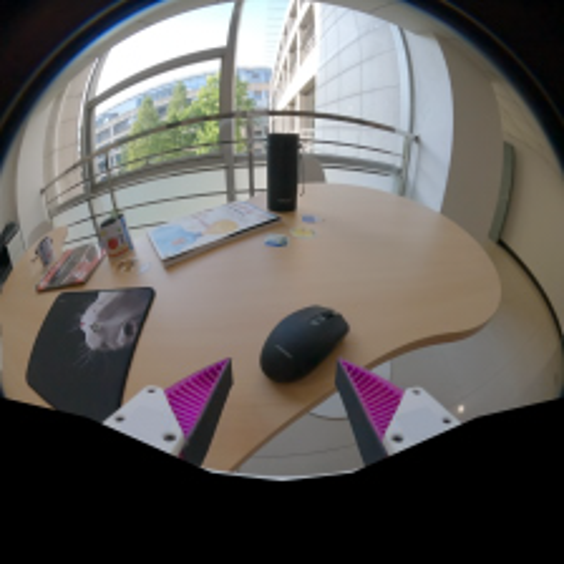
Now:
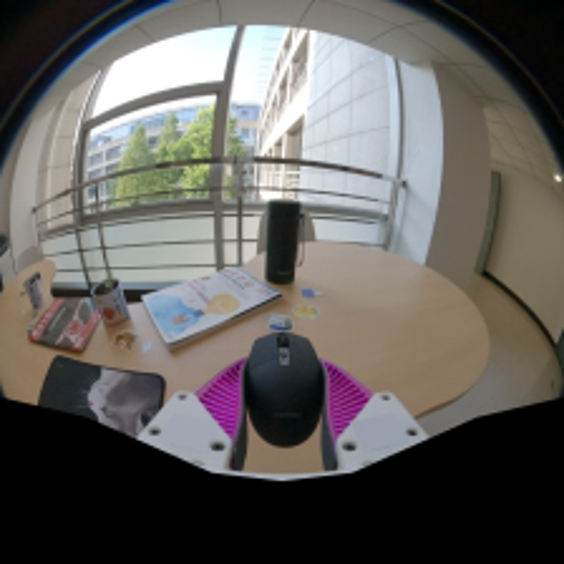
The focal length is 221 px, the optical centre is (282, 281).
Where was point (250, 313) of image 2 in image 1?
[247, 233]
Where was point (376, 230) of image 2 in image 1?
[390, 182]
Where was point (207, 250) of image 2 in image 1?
[220, 201]
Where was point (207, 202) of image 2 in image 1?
[218, 156]
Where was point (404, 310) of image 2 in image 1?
[408, 240]
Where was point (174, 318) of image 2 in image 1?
[174, 241]
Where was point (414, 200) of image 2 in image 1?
[427, 154]
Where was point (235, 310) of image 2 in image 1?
[232, 230]
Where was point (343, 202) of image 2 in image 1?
[356, 154]
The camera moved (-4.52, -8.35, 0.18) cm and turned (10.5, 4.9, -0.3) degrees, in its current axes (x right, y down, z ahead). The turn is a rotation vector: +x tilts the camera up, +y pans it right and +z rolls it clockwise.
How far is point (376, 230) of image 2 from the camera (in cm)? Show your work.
Same point in image 1: (390, 182)
Lens distortion: too large to triangulate
Estimated depth ≈ 199.1 cm
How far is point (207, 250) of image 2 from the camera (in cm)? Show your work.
Same point in image 1: (220, 201)
Lens distortion: too large to triangulate
Estimated depth ≈ 173.0 cm
